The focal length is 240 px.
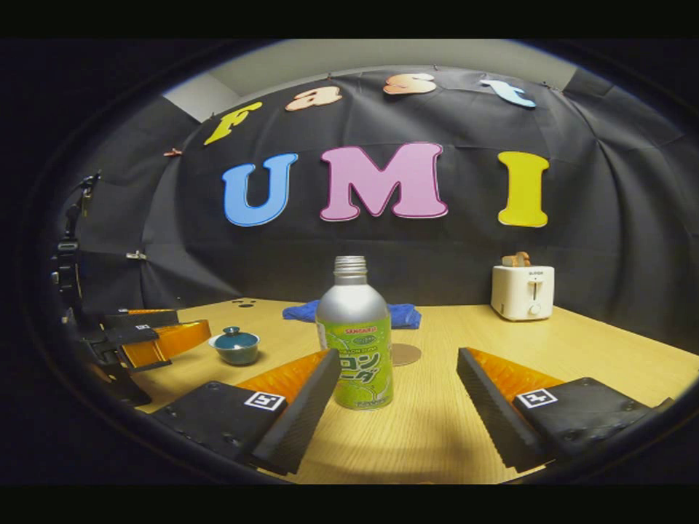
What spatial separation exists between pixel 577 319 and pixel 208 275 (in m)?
1.142

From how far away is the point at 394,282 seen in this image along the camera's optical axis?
26.30 inches

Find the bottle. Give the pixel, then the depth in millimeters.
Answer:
(355, 338), 175 millimeters

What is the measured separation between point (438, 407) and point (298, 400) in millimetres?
187

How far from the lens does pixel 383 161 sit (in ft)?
2.031

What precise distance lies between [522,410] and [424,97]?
0.868 meters

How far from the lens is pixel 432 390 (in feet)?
0.739

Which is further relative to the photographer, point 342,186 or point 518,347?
point 342,186

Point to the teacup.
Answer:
(236, 346)

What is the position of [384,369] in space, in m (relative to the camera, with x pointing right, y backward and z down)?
(0.029, -0.192, 0.113)

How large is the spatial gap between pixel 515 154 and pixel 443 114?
0.271 metres

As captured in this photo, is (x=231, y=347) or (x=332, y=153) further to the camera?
(x=332, y=153)

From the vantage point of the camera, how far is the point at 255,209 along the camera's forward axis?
714mm

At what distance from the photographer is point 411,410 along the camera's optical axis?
19.2 centimetres

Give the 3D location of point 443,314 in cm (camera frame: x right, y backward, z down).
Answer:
(24.4, -55.6, 15.9)

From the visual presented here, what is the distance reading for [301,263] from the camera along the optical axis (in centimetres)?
73.5

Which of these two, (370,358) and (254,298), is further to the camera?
(254,298)

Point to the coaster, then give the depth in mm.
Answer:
(406, 354), 340 mm

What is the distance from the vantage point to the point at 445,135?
558 mm

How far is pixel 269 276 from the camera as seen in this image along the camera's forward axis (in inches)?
30.55
